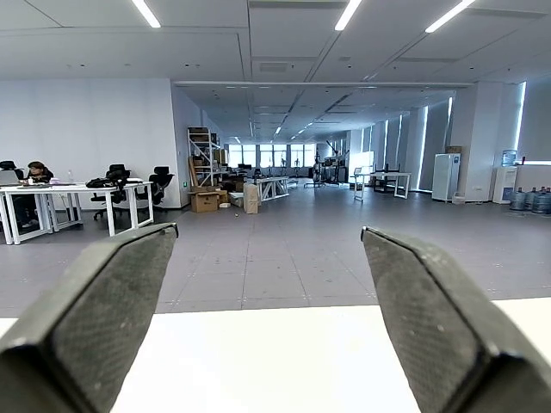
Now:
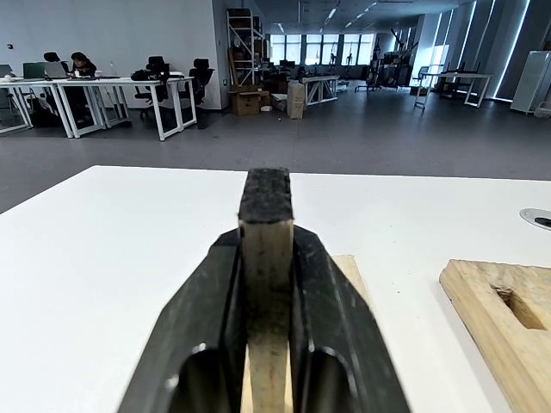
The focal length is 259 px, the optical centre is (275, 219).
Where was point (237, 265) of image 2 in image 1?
on the gripper
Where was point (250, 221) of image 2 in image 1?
moved
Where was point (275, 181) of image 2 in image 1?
moved
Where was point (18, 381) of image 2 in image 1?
out of view
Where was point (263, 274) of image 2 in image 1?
moved
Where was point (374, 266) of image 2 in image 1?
out of view
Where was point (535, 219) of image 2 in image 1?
hidden
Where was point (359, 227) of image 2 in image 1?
[250, 382]
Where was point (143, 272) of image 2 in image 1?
out of view
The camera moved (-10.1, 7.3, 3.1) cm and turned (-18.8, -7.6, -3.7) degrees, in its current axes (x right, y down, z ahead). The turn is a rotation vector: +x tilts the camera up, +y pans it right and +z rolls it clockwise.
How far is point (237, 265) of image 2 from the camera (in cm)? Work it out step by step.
In image 1: it moves with the camera, so can't triangulate
Depth by eye ≈ 7.1 cm
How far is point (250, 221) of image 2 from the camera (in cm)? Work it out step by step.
In image 1: it moved, so can't triangulate
Depth by eye ≈ 6.4 cm
